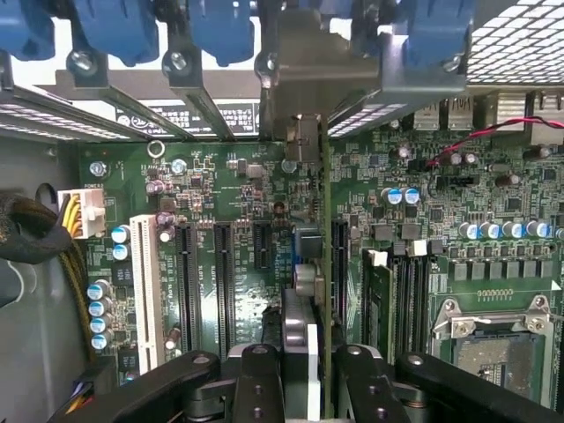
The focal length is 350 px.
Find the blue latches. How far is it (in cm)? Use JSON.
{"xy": [212, 30], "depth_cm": 6.5}
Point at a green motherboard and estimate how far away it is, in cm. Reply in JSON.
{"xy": [221, 185], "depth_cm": 18.5}
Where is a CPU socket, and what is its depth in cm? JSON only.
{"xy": [493, 348], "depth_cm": 20.4}
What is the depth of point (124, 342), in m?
0.190
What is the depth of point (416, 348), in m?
0.200
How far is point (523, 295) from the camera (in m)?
0.203
